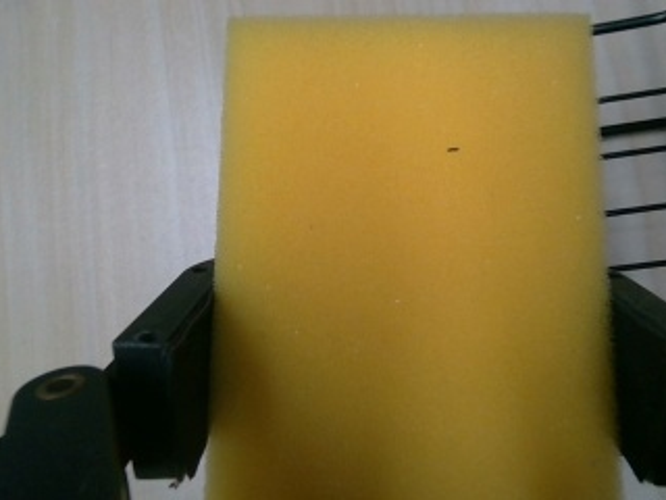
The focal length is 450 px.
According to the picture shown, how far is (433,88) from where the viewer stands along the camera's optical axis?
0.227ft

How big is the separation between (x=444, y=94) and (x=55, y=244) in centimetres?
18.9

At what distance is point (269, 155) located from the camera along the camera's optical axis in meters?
0.07

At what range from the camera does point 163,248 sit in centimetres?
19.1

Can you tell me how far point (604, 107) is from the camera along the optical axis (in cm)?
16.8

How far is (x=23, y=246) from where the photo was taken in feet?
0.66

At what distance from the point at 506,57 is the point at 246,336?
59 mm

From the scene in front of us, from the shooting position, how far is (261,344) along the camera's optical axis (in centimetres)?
6.9

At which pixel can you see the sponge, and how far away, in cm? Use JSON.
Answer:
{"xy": [413, 209], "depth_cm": 6.9}

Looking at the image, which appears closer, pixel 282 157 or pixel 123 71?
pixel 282 157

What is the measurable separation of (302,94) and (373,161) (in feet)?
0.05

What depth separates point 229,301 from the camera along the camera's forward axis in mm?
70

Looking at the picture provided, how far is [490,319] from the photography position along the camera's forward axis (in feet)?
0.24

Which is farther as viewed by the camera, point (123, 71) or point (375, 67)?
point (123, 71)

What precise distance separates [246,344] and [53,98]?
19.3 cm

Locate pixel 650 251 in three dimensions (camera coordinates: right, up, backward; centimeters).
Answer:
(11.7, 0.0, -16.1)

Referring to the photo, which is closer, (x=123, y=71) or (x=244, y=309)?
(x=244, y=309)

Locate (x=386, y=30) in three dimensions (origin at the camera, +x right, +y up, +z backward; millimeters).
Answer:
(8, 35, -71)
